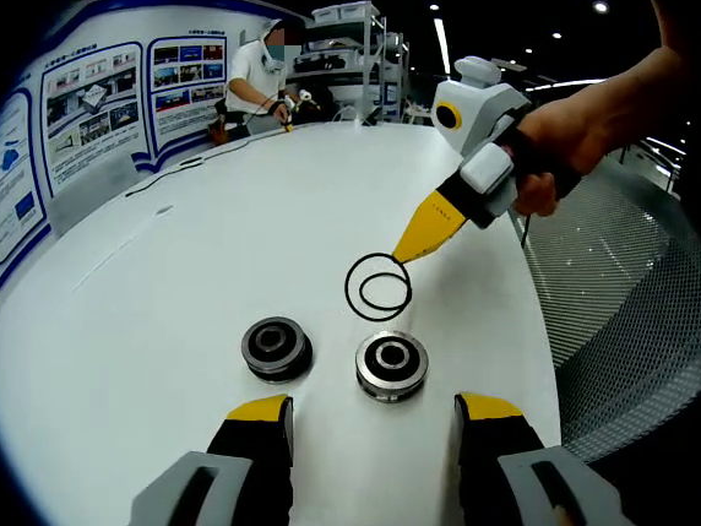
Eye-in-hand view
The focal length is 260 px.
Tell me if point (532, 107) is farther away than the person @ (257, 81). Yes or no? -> No
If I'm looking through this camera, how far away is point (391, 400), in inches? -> Maybe 5.2 inches.
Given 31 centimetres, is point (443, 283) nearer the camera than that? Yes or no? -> Yes
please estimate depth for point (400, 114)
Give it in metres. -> I'd say 3.156 metres.
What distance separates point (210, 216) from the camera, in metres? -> It's about 0.360 metres away.
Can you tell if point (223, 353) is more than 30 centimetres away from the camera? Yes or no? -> No
